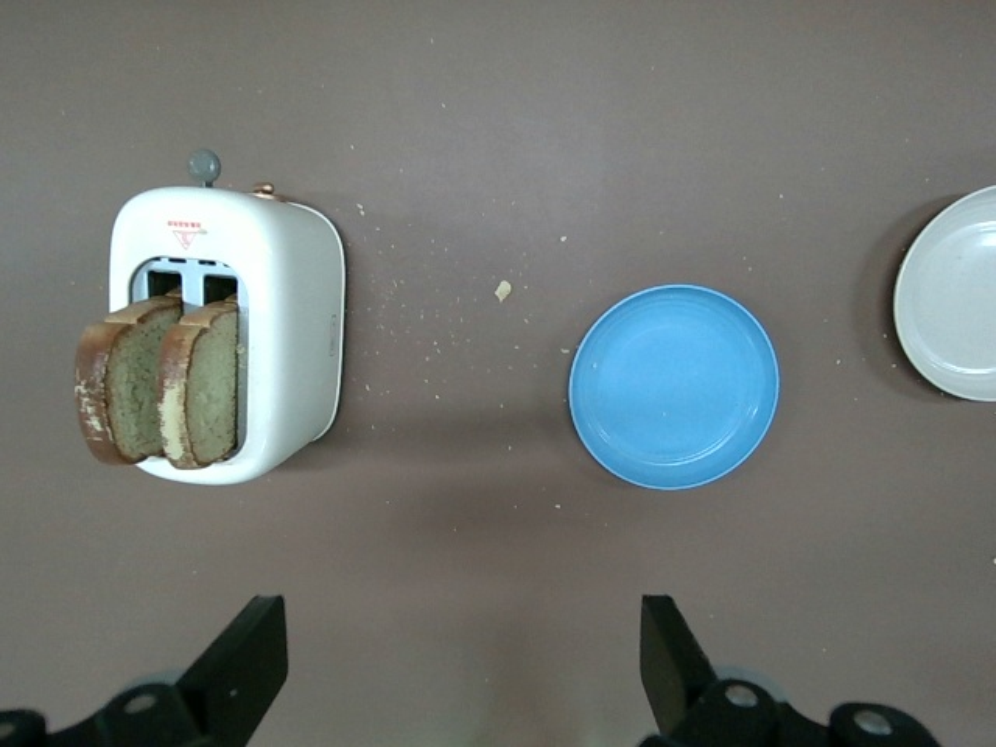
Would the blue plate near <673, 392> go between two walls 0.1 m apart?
no
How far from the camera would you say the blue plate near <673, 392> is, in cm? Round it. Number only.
59
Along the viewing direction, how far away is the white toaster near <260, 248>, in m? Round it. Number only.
0.43
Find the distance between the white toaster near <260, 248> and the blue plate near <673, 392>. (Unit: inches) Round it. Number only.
15
